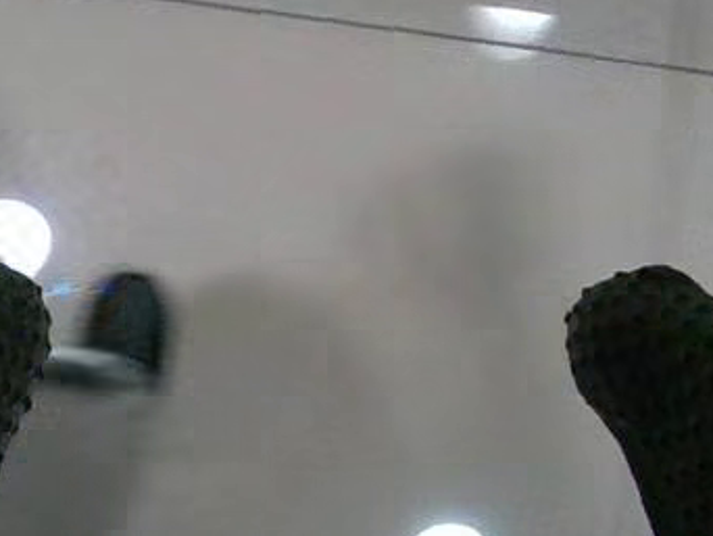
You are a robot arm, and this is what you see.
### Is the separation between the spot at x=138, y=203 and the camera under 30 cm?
No.

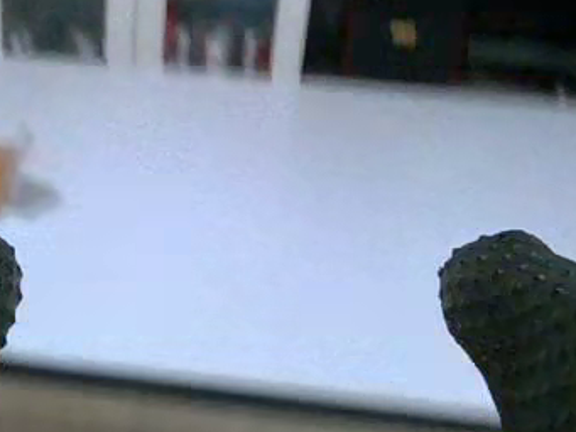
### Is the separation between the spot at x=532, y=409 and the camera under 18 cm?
Yes.

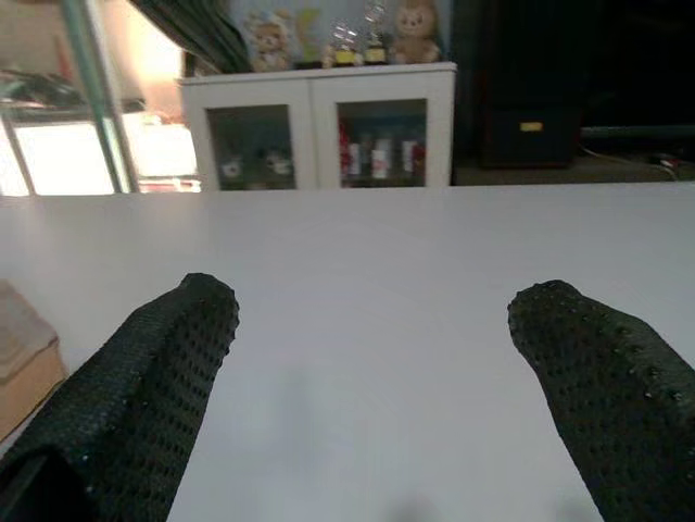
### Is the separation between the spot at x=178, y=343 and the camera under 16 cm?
Yes.

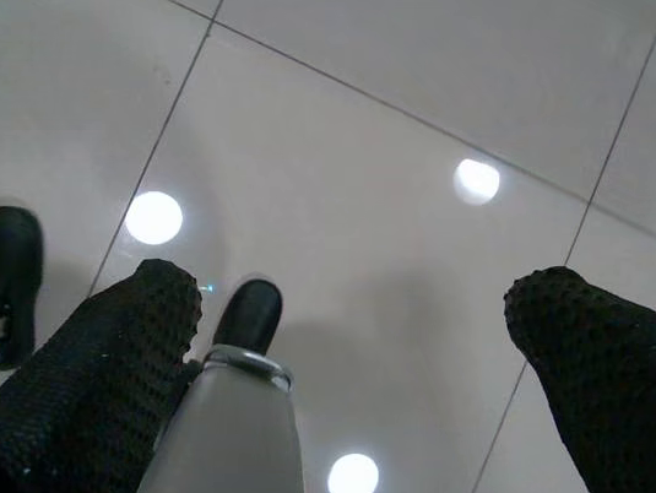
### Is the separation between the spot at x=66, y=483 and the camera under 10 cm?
Yes.

